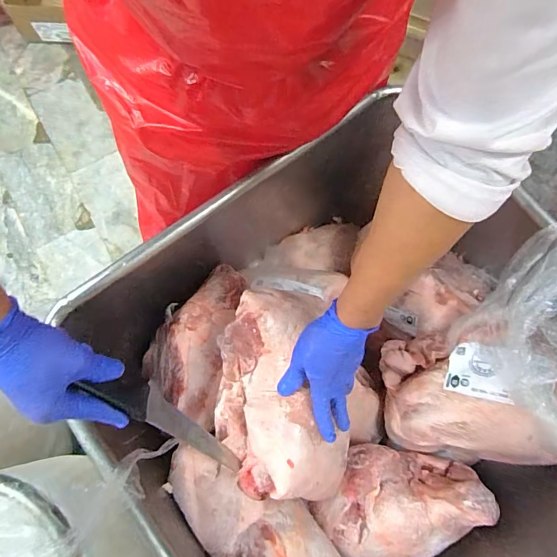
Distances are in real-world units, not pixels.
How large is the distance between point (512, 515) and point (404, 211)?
23.12 inches

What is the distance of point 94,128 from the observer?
1.509 meters

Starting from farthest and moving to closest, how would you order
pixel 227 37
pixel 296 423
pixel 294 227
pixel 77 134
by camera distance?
pixel 77 134 → pixel 294 227 → pixel 296 423 → pixel 227 37

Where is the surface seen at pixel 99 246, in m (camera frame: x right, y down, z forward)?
(-0.601, -0.107, 1.313)

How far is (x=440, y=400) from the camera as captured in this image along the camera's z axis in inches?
24.10

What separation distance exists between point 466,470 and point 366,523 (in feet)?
0.634

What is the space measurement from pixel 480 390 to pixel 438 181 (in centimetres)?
42.8

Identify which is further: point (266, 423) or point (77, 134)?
point (77, 134)

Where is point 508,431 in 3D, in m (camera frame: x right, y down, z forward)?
(0.333, 0.221, 0.567)

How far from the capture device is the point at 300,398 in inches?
19.84

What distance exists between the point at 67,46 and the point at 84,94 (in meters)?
0.252

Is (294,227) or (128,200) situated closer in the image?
(294,227)

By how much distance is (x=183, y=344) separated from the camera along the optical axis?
0.611 m

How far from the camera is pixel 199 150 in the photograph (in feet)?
1.715

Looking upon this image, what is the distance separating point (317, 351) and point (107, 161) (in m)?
1.269

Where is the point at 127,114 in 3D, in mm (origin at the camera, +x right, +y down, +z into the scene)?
(-189, -205, 491)

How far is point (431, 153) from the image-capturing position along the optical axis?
29.9 cm

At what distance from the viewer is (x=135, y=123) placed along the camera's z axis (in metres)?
0.486

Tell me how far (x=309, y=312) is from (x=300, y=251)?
37.3cm

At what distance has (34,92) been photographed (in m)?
1.501

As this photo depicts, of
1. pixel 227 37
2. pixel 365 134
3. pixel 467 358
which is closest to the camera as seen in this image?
pixel 227 37

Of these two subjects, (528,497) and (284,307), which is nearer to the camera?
(284,307)

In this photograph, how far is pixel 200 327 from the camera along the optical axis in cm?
63.0
